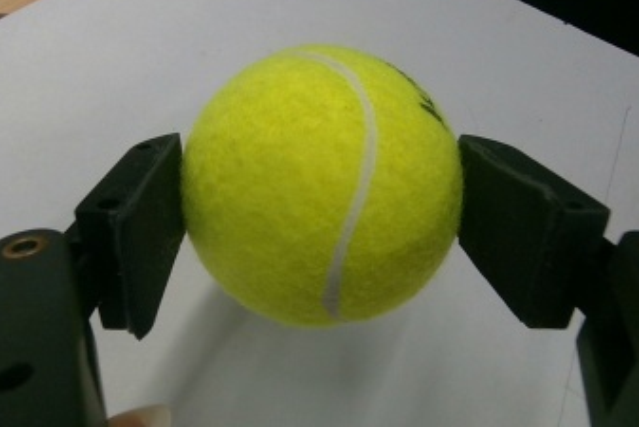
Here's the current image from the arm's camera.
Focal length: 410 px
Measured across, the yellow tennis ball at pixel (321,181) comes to 2.2 in.
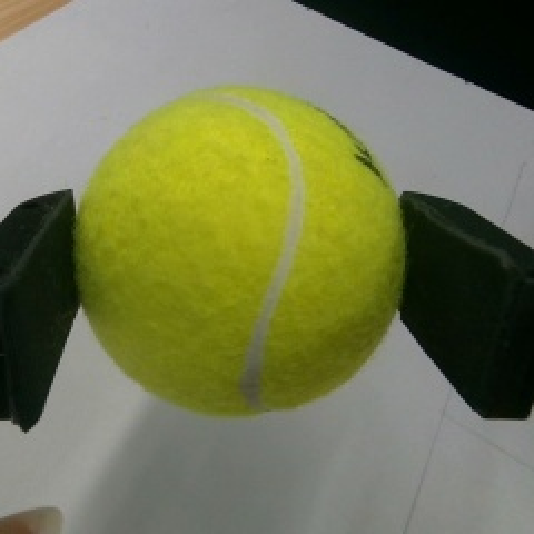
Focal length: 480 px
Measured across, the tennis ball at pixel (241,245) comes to 2.2 in.
